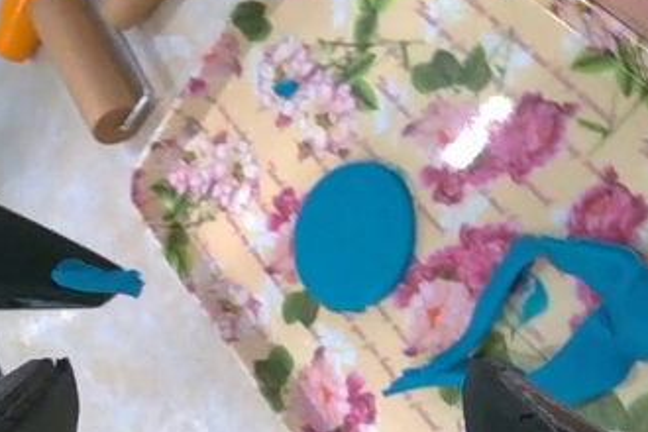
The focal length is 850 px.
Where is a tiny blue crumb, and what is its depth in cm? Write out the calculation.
Position in the image: (75, 273)
Edge pixels: (54, 271), (143, 287)
Size in the image = √((143 - 54)² + (287 - 271)²) = 90 px
Physical size ≈ 2.6 cm
Distance from the camera = focal length · physical size / size in the image = 850 · 2.6 / 90 = 24.6 cm
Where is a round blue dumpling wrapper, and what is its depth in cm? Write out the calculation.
Position in the image: (352, 234)
Edge pixels: (355, 163), (355, 311)
Size in the image = 311 - 163 = 148 px
Physical size ≈ 6.5 cm
Distance from the camera = focal length · physical size / size in the image = 850 · 6.5 / 148 = 37.3 cm
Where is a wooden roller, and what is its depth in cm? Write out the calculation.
Position in the image: (105, 87)
Edge pixels: (63, 78), (117, 46)
Size in the image = √((117 - 63)² + (78 - 46)²) = 63 px
Physical size ≈ 3.5 cm
Distance from the camera = focal length · physical size / size in the image = 850 · 3.5 / 63 = 47.2 cm
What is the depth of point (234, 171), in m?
0.428
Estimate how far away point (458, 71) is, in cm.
35.3
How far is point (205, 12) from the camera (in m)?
0.455
